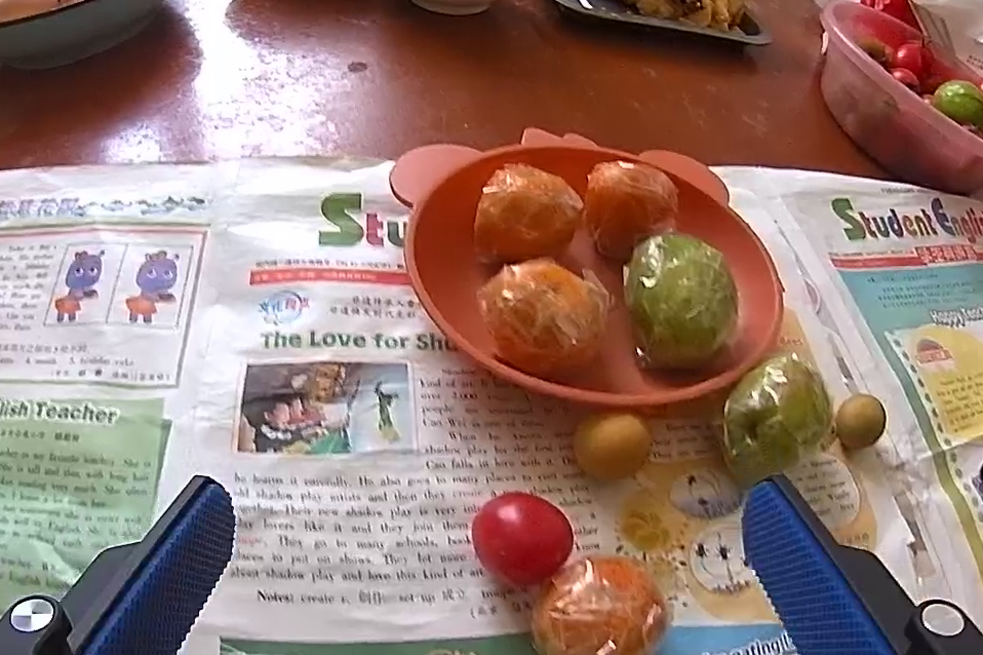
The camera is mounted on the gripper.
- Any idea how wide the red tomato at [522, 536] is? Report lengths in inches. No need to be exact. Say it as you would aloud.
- one inch
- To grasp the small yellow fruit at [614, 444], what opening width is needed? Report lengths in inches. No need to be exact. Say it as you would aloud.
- one inch
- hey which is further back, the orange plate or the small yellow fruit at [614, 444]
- the orange plate
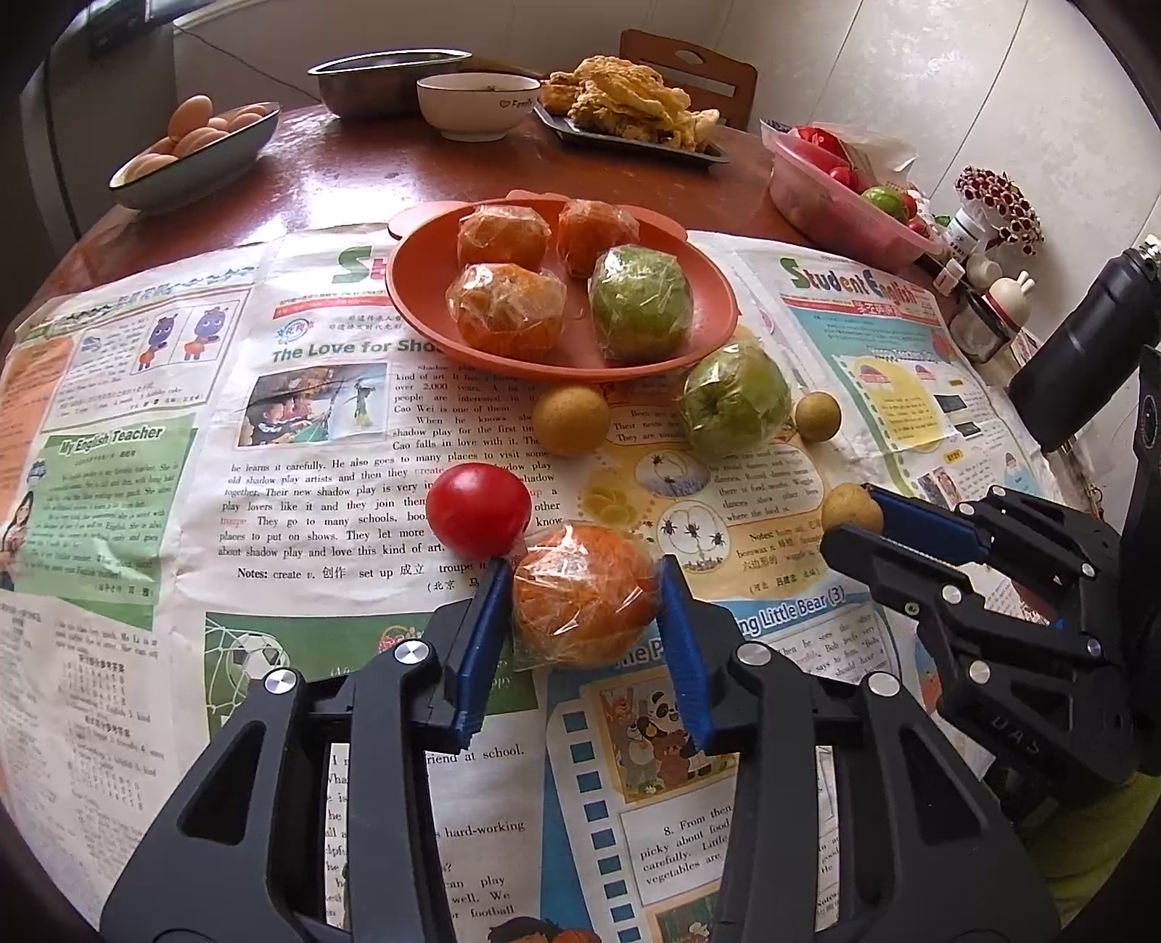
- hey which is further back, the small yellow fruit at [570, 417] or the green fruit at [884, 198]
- the green fruit
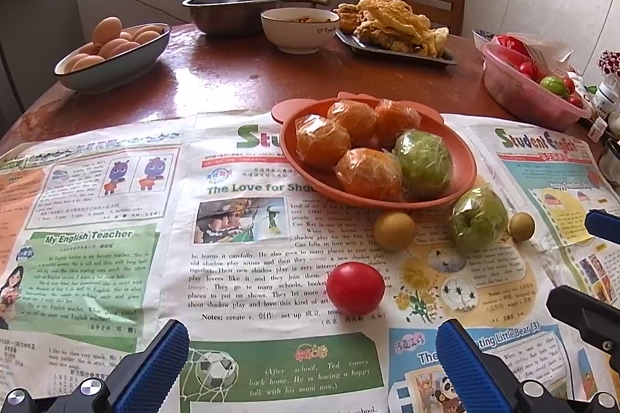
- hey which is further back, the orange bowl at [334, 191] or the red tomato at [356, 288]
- the orange bowl
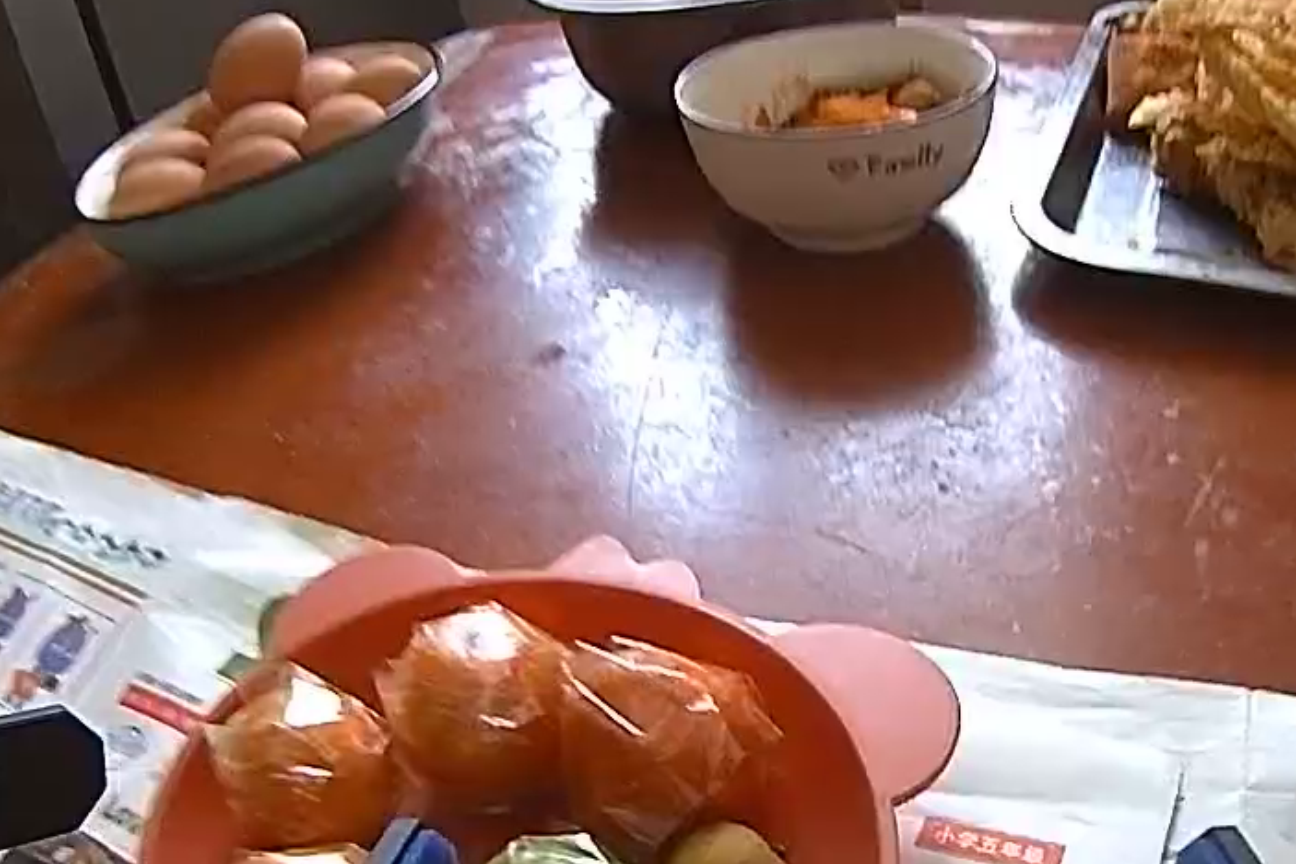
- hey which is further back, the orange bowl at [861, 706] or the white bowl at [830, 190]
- the white bowl
